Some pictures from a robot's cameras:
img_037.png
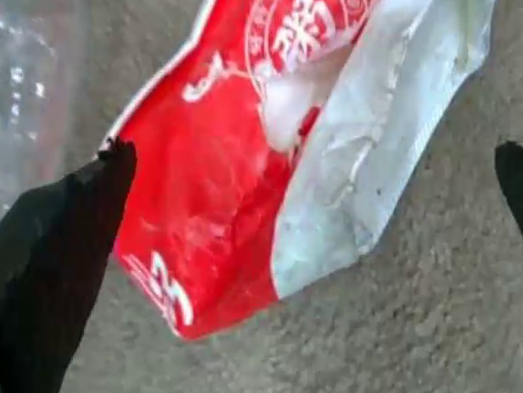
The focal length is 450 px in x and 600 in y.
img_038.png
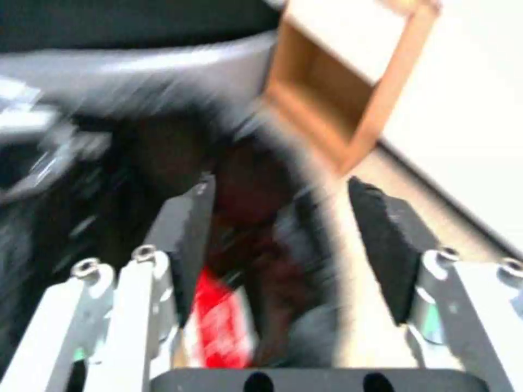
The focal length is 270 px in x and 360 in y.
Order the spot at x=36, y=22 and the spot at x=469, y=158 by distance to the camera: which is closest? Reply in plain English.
It looks like the spot at x=36, y=22 is nearer.

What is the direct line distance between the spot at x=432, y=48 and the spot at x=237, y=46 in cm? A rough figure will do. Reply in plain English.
The distance is about 68 centimetres.

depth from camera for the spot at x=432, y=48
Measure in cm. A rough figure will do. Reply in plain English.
Somewhere near 92 centimetres.

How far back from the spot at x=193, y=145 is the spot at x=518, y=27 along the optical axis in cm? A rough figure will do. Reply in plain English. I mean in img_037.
The spot at x=518, y=27 is 3 centimetres farther back.

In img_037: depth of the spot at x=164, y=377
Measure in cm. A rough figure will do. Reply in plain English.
About 18 centimetres.

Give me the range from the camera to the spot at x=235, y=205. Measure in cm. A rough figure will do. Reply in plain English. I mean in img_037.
Somewhere near 13 centimetres.

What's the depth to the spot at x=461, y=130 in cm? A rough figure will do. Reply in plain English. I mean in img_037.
The depth is 17 centimetres.

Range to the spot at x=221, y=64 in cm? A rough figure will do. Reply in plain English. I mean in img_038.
I'd estimate 86 centimetres.

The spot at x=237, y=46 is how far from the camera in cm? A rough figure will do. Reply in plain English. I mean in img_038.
Looks like 90 centimetres.

